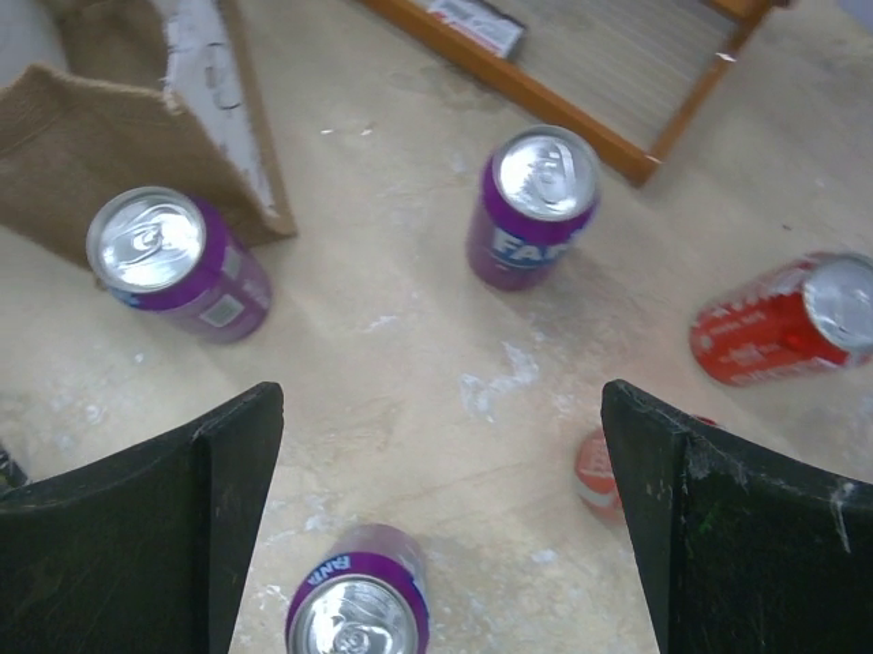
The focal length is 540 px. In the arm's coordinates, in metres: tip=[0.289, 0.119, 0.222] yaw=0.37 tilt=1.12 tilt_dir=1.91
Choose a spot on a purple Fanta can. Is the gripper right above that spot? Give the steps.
Purple Fanta can: at (540, 194)
Where the gripper would land: (426, 428)
Error right in the picture ≈ 0.056 m
Error up in the picture ≈ 0.111 m
Picture right, in the arm's axes = (cos(yaw), sin(yaw)) = (cos(0.37), sin(0.37)) = (0.932, 0.362)
Picture up, in the arm's axes = (-sin(yaw), cos(yaw)) = (-0.362, 0.932)
Move = error right × picture right + error up × picture up = 0.056 × (0.932, 0.362) + 0.111 × (-0.362, 0.932) = (0.012, 0.124) m
Target = tip + move = (0.289, 0.119) + (0.012, 0.124) = (0.301, 0.243) m
Distance to move = √(0.012² + 0.124²) = 0.125 m
Lined up (within 0.02 m)? 0.125 ≥ 0.02, so no
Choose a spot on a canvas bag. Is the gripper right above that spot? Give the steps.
Canvas bag: at (107, 128)
Where the gripper would land: (426, 428)
Error right in the picture ≈ -0.161 m
Error up in the picture ≈ 0.141 m
Picture right, in the arm's axes = (cos(yaw), sin(yaw)) = (cos(0.37), sin(0.37)) = (0.932, 0.362)
Picture up, in the arm's axes = (-sin(yaw), cos(yaw)) = (-0.362, 0.932)
Move = error right × picture right + error up × picture up = -0.161 × (0.932, 0.362) + 0.141 × (-0.362, 0.932) = (-0.201, 0.073) m
Target = tip + move = (0.289, 0.119) + (-0.201, 0.073) = (0.088, 0.192) m
Distance to move = √((-0.201)² + 0.073²) = 0.214 m
Lined up (within 0.02 m)? 0.214 ≥ 0.02, so no
